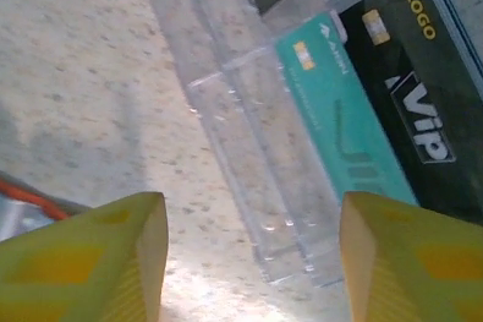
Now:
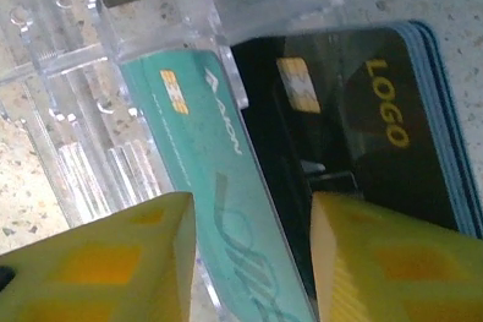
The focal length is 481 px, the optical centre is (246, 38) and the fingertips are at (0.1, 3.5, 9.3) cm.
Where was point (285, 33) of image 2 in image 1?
out of view
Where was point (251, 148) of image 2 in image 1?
[353, 67]
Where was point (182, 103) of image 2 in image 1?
[309, 61]
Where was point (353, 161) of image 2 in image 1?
[413, 63]
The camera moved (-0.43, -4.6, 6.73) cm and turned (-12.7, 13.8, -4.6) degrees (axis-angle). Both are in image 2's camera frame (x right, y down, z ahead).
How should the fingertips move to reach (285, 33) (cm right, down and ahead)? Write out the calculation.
Same point in image 1: out of view, so can't triangulate
Depth ≈ 9.1 cm
Right of the camera = (x − centre x) × depth / focal length = (285 − 246) × 9.1 / 481 = 0.7 cm
Down from the camera = (y − centre y) × depth / focal length = (33 − 38) × 9.1 / 481 = -0.1 cm
Offset = (right, down, depth) − fingertips = (0.7, -0.1, 9.1) − (0.1, 3.5, 9.3) = (0.6, -3.6, -0.2) cm
Between the fingers? no
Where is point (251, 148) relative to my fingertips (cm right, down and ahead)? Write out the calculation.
Same point in image 1: (353, 67)
Lens distortion: small
Corrected for the turn = (353, 67) rotated by (12.7, -13.8, 4.6) degrees = (237, -36)
Parallax in y = -36 − 148 = -184 px
Pixels from centre = -36 − 38 = -74 px
Depth = (focal length × move down − pixels from centre × move ahead) / parallax = (481 × (-4.6) − (-74) × 6.73) / (-184) = (-2212.6 − (-498.02)) / (-184) = -1714.58 / (-184) = 9.3 cm
Right of the camera = (x − centre x) × depth / focal length = (251 − 246) × 9.3 / 481 = 0.1 cm
Down from the camera = (y − centre y) × depth / focal length = (148 − 38) × 9.3 / 481 = 2.1 cm
Offset = (right, down, depth) − fingertips = (0.1, 2.1, 9.3) − (0.1, 3.5, 9.3) = (0.0, -1.4, 0.0) cm
Between the fingers? maybe
